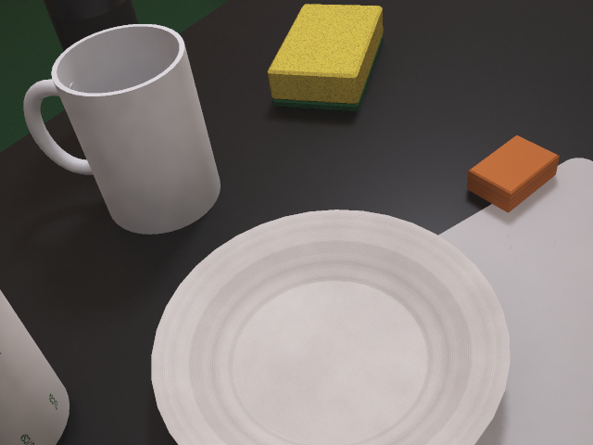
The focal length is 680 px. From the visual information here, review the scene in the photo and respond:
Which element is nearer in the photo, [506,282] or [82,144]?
[506,282]

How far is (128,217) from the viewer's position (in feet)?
1.41

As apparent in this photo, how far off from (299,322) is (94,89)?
0.654ft

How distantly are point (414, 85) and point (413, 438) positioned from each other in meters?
0.30

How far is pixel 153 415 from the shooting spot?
341 mm

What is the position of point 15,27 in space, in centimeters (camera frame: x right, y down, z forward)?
(-98.1, -68.0, 235.8)

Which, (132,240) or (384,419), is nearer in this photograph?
(384,419)

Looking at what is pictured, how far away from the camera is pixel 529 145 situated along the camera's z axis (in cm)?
42.8

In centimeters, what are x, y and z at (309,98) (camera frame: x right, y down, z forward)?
(0.9, -9.3, 50.7)

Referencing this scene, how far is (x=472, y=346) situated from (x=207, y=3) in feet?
7.16

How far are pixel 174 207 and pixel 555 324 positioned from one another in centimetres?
23.2

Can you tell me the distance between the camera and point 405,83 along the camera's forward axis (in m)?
0.52

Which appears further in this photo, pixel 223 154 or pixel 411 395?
pixel 223 154

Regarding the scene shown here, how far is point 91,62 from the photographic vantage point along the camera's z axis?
0.42 metres

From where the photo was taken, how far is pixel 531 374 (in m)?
0.33

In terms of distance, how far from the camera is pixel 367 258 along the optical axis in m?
0.39

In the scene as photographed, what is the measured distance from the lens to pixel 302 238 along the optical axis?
1.292 ft
